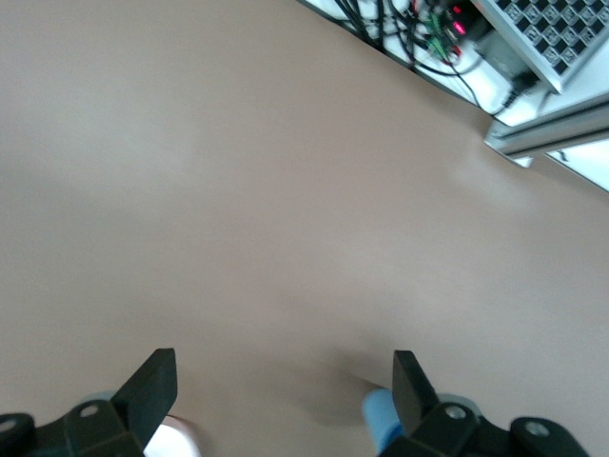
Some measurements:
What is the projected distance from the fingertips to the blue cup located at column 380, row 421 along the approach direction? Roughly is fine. 11 inches.
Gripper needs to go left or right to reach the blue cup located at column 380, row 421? Right, that's it.
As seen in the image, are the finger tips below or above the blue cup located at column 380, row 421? In the image, the finger tips are above the blue cup located at column 380, row 421.
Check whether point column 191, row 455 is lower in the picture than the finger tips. Yes.
